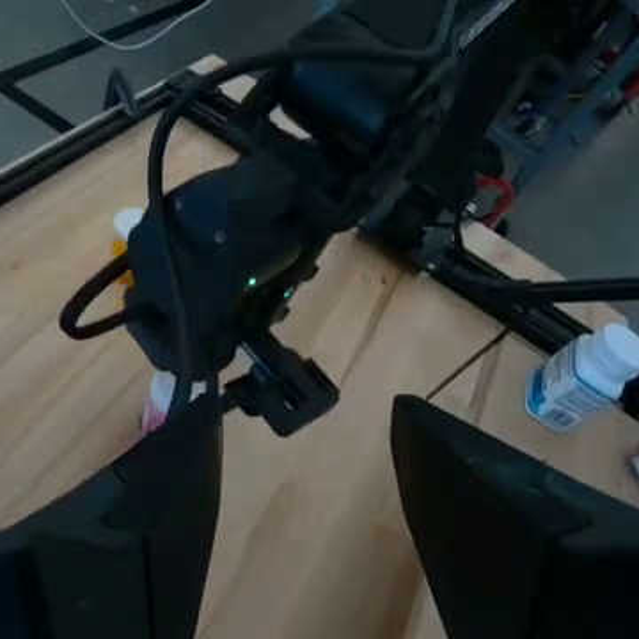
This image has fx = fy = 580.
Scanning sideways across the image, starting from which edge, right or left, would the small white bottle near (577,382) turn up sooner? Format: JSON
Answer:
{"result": "right"}
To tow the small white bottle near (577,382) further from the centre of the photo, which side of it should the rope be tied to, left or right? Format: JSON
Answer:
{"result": "right"}
